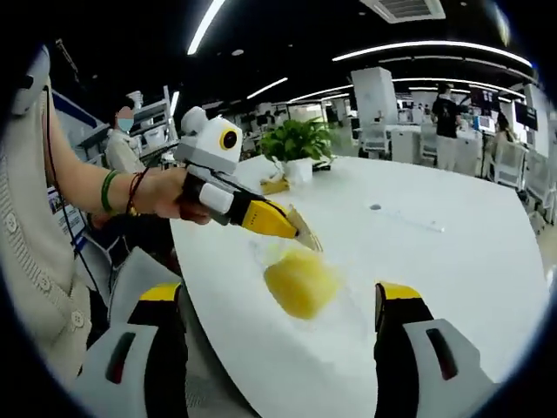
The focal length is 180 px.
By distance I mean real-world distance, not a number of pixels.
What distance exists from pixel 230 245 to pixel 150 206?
0.375 metres

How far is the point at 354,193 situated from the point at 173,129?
7.354 feet

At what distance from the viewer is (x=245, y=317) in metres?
0.310

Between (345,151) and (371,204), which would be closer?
(371,204)

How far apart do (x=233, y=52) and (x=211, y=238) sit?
3.534 metres

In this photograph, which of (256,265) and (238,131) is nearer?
(238,131)

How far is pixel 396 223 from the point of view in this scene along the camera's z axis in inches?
18.07

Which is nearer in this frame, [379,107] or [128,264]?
[128,264]

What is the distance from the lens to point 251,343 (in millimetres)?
255

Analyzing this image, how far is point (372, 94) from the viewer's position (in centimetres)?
394.2

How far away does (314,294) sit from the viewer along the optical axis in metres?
0.149

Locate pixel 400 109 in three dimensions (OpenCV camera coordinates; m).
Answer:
(3.606, -2.886, 4.018)

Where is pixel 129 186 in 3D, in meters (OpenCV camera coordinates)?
(-0.219, -0.028, 0.200)

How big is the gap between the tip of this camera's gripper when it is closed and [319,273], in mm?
40

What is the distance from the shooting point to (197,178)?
177 mm

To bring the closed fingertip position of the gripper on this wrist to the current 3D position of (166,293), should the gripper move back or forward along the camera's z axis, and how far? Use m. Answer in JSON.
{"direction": "back", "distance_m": 0.045}

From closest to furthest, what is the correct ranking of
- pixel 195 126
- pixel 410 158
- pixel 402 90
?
1. pixel 195 126
2. pixel 410 158
3. pixel 402 90

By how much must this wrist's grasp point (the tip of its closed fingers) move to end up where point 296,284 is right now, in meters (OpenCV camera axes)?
(0.004, 0.015, 0.028)

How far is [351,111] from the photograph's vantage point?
4685 mm

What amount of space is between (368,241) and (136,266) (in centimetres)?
56.8

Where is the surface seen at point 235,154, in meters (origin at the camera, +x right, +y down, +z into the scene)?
(-0.057, -0.067, 0.228)

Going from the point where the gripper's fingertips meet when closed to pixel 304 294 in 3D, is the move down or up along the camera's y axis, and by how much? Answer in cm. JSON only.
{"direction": "down", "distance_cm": 2.4}

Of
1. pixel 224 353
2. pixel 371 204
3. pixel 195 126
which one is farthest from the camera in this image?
pixel 371 204

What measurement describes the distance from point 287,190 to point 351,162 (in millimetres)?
523

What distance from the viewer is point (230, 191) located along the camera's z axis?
169mm

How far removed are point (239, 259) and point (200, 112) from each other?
0.398m

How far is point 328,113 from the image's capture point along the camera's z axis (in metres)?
5.070
